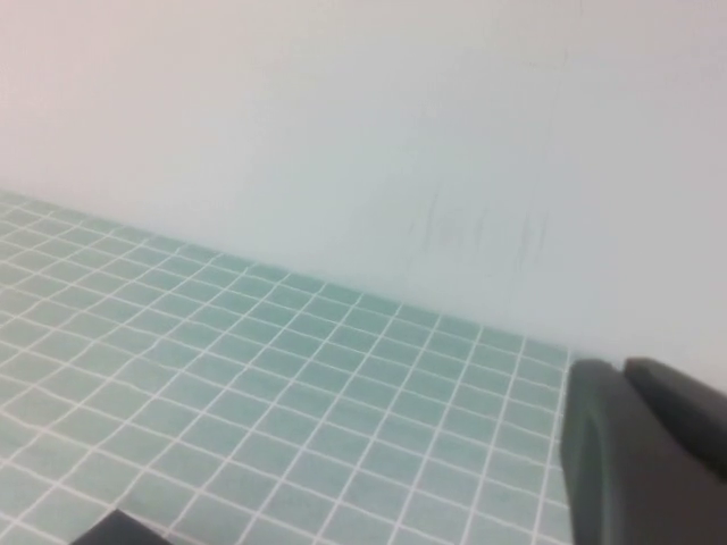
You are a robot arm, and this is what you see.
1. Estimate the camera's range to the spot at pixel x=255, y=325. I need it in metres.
about 0.733 metres
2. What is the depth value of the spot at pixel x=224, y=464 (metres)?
about 0.545 metres
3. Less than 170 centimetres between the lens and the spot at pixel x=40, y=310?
yes
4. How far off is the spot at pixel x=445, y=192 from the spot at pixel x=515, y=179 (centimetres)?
about 7.3 centimetres
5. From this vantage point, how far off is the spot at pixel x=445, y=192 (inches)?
about 28.3 inches
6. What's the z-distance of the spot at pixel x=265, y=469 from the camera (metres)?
about 0.545 metres
